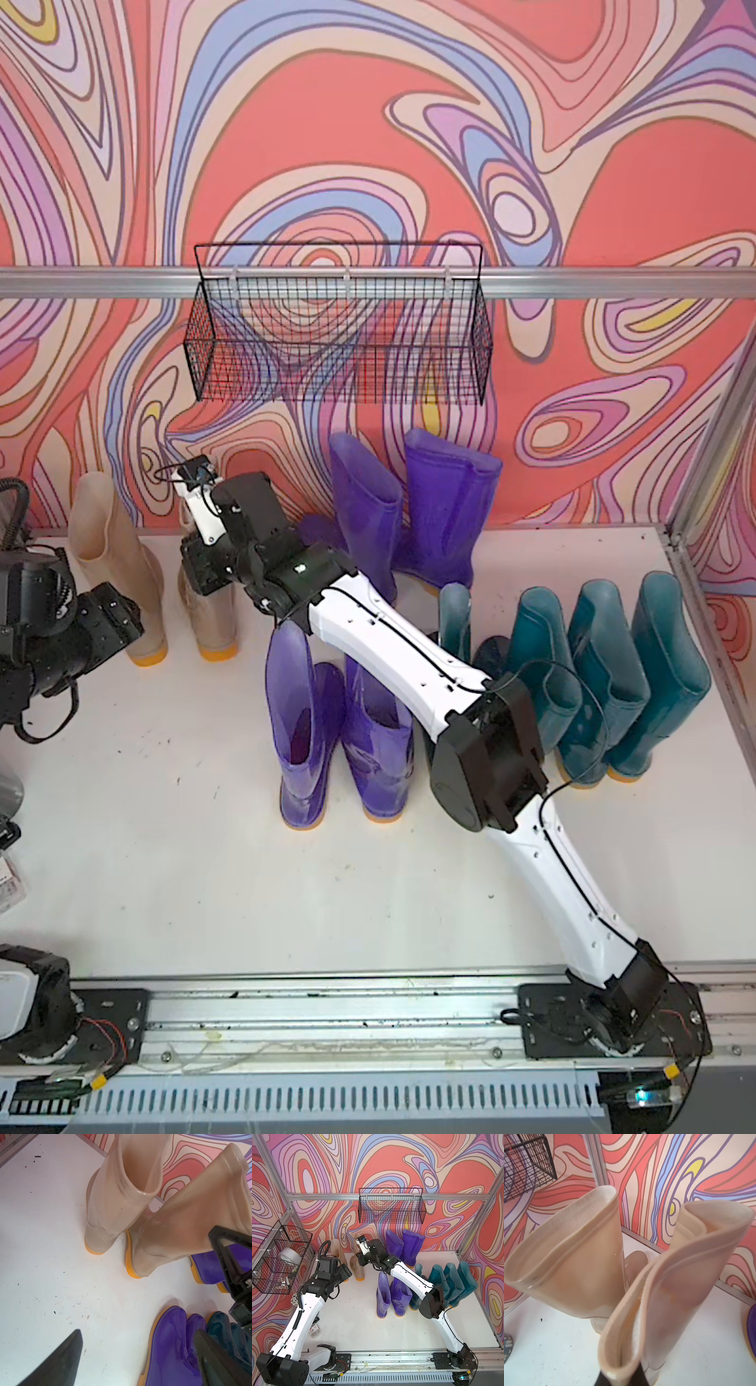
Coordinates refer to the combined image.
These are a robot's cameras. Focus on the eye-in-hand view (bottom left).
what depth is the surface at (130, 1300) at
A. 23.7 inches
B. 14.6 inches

B. 14.6 inches

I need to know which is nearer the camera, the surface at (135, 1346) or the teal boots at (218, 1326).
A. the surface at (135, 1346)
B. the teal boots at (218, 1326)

A. the surface at (135, 1346)

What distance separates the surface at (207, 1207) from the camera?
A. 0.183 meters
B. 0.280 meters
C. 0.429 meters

A. 0.183 meters

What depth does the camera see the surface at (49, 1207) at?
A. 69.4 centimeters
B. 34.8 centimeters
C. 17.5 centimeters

B. 34.8 centimeters

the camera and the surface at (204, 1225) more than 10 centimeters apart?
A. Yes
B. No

A. Yes

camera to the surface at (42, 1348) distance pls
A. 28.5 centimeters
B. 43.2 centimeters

A. 28.5 centimeters

